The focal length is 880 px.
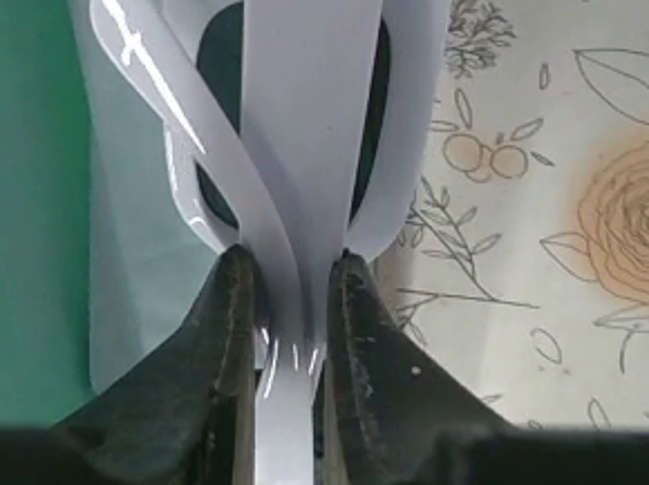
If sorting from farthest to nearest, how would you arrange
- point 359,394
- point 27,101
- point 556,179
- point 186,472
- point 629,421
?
point 629,421
point 556,179
point 27,101
point 359,394
point 186,472

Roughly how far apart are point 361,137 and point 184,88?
0.03 m

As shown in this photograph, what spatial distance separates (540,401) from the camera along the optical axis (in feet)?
0.75

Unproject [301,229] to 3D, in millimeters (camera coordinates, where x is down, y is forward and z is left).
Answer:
(-2, 143, 4)

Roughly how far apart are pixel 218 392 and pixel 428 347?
14.9 centimetres

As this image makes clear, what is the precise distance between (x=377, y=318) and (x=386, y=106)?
0.144 feet

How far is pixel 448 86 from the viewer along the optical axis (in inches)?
7.73

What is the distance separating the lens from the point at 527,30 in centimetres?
18.6

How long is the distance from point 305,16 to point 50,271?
0.312ft

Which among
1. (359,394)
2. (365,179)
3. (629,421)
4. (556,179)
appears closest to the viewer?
(359,394)

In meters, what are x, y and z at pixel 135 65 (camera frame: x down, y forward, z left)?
(-0.026, 0.128, 0.028)

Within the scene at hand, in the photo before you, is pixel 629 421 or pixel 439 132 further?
pixel 629 421

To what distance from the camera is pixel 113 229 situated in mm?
210

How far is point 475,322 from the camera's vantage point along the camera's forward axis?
8.80 inches

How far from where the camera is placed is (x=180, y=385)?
8.9 cm

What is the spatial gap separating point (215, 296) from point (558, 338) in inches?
4.89

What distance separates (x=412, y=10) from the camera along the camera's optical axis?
0.13 meters

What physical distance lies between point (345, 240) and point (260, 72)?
3.2 centimetres

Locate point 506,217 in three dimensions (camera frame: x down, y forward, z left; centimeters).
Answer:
(-0.6, 20.8, -4.3)

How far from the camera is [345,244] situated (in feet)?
0.48

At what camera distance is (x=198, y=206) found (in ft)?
0.49

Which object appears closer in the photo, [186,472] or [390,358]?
[186,472]
